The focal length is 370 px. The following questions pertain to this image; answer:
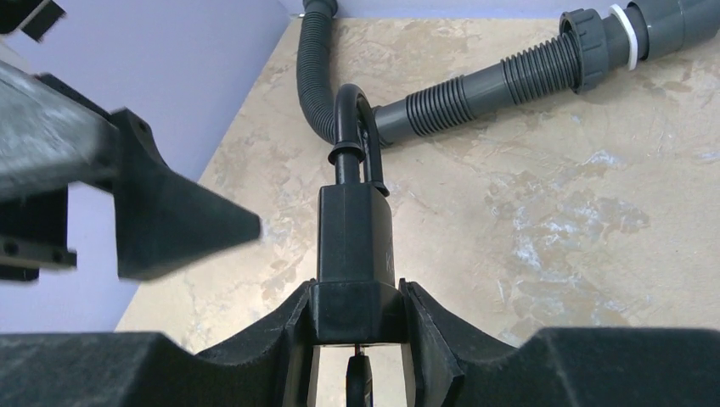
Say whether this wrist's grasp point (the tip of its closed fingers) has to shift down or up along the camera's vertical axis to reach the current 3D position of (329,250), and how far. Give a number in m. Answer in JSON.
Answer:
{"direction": "up", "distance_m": 0.023}

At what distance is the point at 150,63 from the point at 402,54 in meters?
0.39

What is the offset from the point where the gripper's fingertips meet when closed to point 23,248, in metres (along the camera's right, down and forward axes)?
(-0.140, -0.019, 0.005)

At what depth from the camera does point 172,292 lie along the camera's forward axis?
56.2 centimetres

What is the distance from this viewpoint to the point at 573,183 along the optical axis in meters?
0.31

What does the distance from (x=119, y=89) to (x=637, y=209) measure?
65.3 cm

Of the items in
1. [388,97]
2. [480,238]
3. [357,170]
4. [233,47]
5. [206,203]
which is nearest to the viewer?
[357,170]

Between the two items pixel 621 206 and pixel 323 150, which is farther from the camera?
pixel 323 150

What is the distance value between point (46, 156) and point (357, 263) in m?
0.08

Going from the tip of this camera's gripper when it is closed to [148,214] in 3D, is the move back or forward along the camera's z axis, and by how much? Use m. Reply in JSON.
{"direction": "forward", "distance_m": 0.037}

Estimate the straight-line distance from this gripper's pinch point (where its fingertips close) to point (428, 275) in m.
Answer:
0.22

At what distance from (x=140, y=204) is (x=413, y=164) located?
0.28 meters

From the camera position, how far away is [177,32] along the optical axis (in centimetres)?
56.9

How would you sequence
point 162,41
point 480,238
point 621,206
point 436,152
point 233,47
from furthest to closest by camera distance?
1. point 233,47
2. point 162,41
3. point 436,152
4. point 480,238
5. point 621,206

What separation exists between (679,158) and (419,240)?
0.22m

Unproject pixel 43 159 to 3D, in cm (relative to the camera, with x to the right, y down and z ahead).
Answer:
(-7.7, -1.1, 8.6)

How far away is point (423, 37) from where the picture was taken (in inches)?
18.54

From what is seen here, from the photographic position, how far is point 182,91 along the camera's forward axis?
600 mm

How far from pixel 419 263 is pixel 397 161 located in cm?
12.3

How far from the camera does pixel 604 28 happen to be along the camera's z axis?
0.941 feet

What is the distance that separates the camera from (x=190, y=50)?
59.0 centimetres

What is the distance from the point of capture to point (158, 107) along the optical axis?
58.2cm

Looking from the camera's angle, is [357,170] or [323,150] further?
[323,150]

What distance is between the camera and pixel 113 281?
61.5cm

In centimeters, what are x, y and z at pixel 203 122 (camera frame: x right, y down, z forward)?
(-28.4, -14.9, 64.0)

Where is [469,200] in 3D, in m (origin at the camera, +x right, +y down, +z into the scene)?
(0.100, -0.007, 0.358)

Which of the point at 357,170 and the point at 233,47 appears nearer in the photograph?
the point at 357,170
